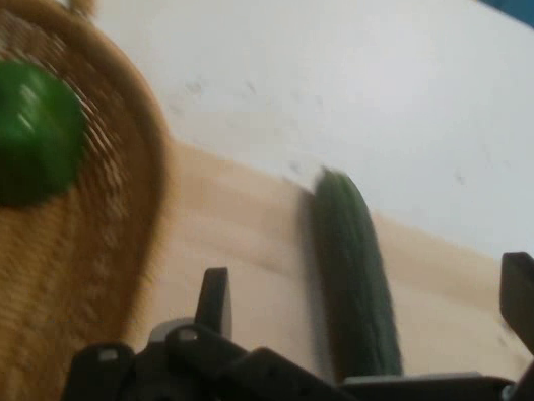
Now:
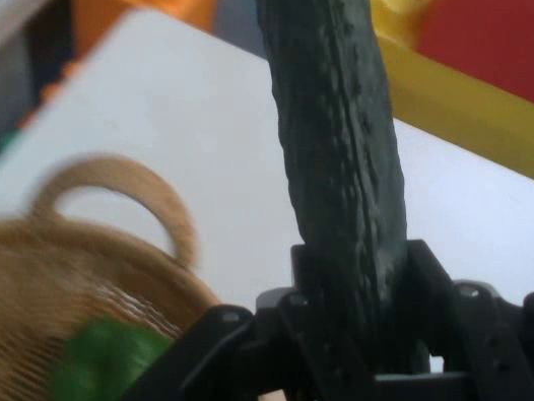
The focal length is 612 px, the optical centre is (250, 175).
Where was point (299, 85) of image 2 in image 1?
out of view
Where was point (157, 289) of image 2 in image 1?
[51, 43]
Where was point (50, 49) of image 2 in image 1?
out of view
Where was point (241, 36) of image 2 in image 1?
out of view
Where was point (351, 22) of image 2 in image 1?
out of view
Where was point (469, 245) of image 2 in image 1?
[371, 34]
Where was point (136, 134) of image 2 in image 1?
out of view
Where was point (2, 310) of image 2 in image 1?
out of view
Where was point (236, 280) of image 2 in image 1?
[138, 58]
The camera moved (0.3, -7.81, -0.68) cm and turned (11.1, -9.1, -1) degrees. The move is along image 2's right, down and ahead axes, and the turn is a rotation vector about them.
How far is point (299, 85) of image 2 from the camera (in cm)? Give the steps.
In image 1: out of view, so can't triangulate
Estimated depth: about 14.9 cm
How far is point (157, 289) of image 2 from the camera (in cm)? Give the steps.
In image 1: (51, 43)
Lens distortion: small
Without the rotation = (51, 43) rotated by (-11.1, 9.1, 1) degrees = (159, 164)
Shift in y = 164 - 289 = -125 px
Pixels from centre = 164 - 175 = -11 px
Depth = (focal length * move down - pixels from centre * move ahead) / shift = (612 * (-7.81) - (-11) * (-0.68)) / (-125) = (-4779.72 - 7.48) / (-125) = -4787.2 / (-125) = 38.3 cm
